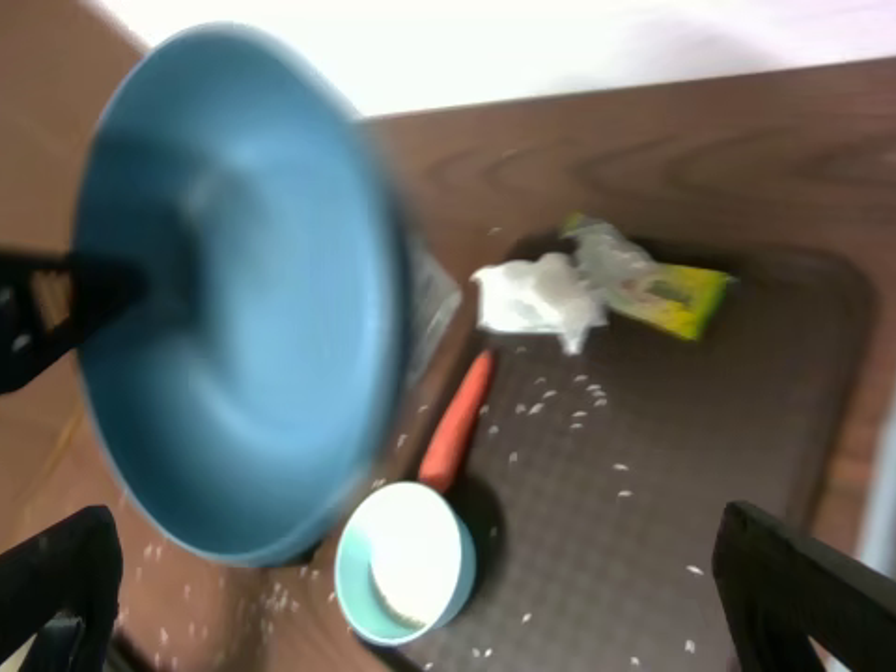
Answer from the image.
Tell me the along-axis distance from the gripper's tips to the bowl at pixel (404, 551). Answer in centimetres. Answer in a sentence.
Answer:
The forward distance from the fingertips along the approach axis to the bowl at pixel (404, 551) is 31.5 centimetres.
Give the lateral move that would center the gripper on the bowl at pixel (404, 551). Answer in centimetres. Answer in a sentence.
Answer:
Compared with the fingertips, the bowl at pixel (404, 551) sits off to the side by 1.7 centimetres to the left.
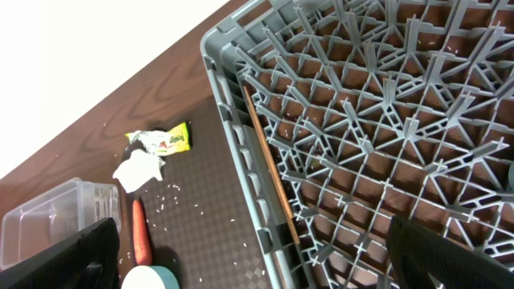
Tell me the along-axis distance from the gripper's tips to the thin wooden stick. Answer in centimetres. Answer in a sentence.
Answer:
The forward distance from the fingertips along the approach axis to the thin wooden stick is 28.8 centimetres.
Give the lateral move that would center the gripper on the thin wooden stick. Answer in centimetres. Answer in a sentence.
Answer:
Compared with the fingertips, the thin wooden stick sits off to the side by 2.5 centimetres to the right.
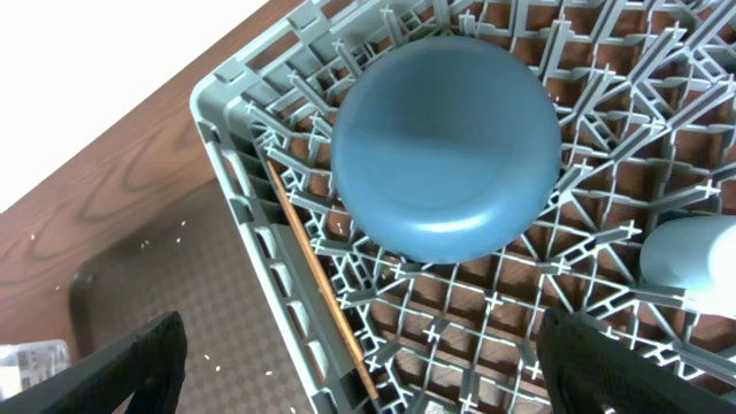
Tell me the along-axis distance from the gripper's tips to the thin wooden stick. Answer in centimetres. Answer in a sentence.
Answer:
The forward distance from the fingertips along the approach axis to the thin wooden stick is 24.3 centimetres.
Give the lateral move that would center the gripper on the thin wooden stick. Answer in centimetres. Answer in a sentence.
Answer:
Compared with the fingertips, the thin wooden stick sits off to the side by 4.3 centimetres to the left.
